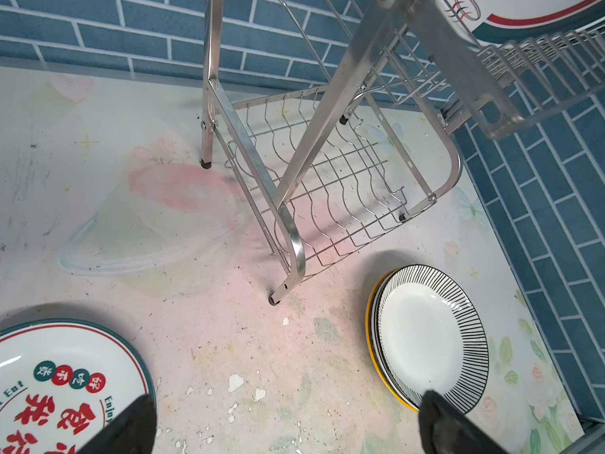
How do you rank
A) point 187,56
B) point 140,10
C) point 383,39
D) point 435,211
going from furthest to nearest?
point 435,211, point 187,56, point 140,10, point 383,39

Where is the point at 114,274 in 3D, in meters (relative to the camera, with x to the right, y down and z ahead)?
(-0.233, 0.055, 0.316)

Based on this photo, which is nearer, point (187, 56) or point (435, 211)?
point (187, 56)

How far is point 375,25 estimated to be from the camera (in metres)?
0.124

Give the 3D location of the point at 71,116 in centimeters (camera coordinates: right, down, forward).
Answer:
(-32.6, -14.5, 36.9)

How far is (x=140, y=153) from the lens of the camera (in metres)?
0.387

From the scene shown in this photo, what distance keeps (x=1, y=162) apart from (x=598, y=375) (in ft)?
3.422

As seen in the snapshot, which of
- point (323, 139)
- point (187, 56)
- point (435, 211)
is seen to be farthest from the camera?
point (435, 211)

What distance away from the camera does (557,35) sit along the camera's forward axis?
215mm

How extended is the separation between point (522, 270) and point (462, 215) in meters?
0.200

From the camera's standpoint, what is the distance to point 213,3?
0.794ft

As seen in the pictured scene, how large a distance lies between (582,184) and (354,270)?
0.481 meters

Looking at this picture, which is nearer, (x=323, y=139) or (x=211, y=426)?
(x=323, y=139)

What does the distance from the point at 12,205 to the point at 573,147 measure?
91.3 cm

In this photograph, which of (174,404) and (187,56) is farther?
(187,56)

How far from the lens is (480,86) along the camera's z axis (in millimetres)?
112

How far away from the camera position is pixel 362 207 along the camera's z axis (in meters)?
0.509

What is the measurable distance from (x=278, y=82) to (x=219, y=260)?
1.211 feet

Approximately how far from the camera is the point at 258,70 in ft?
1.707

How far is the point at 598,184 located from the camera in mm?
534

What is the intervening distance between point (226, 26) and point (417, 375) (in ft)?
1.923

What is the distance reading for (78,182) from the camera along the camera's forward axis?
1.114 feet

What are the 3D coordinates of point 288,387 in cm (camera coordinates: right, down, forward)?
(-1.9, 20.0, 34.5)
